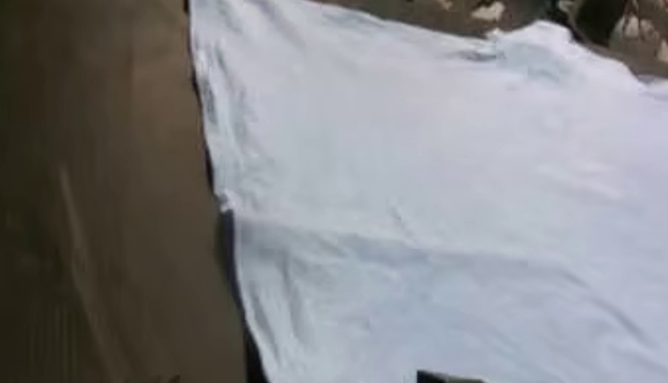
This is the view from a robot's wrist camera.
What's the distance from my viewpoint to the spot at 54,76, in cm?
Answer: Approximately 37 cm
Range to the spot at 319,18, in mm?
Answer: Approximately 560 mm
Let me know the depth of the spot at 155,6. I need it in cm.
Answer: Approximately 49 cm
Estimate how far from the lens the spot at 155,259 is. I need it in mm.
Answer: Approximately 279 mm
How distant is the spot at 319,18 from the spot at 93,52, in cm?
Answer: Approximately 21 cm
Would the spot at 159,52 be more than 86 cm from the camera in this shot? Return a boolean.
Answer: False
